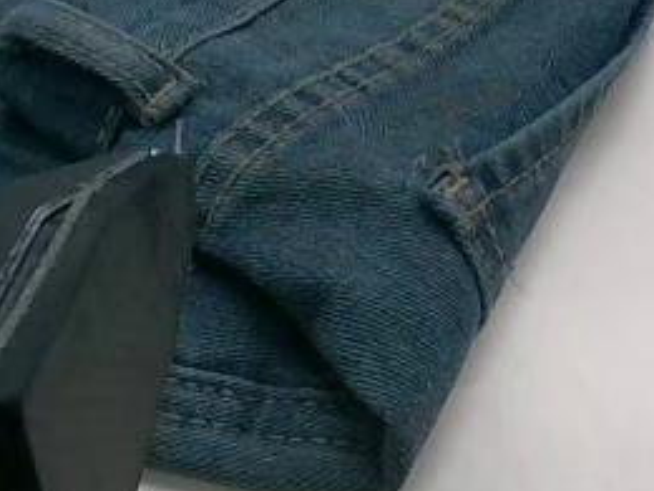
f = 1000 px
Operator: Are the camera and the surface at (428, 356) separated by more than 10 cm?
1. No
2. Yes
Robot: 2
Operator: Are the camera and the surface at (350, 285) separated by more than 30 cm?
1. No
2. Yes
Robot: 1
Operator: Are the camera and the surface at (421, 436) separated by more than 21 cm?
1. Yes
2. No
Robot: 2
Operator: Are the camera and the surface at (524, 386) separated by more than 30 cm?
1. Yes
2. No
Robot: 2
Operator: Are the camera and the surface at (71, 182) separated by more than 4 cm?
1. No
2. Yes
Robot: 2
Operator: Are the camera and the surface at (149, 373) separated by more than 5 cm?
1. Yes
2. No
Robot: 1
